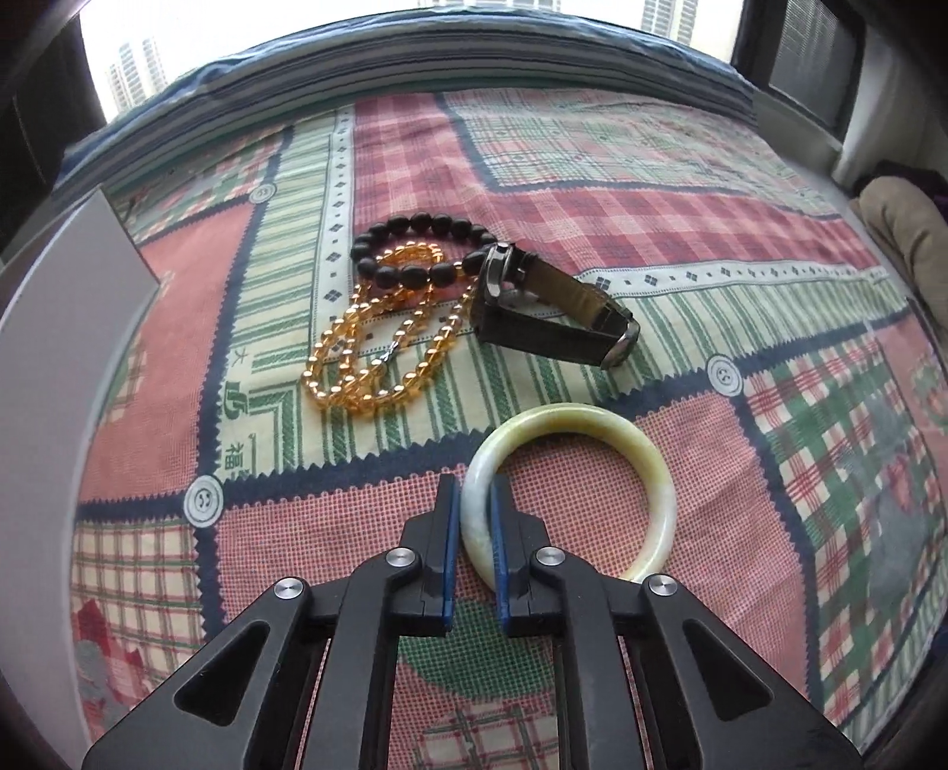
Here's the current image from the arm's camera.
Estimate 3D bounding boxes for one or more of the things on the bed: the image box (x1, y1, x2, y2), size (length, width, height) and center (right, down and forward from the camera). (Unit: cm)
1. black leather wristwatch: [470, 242, 640, 370], [6.5, 5.1, 3.3], [3.5, -2.9, 14.4] cm

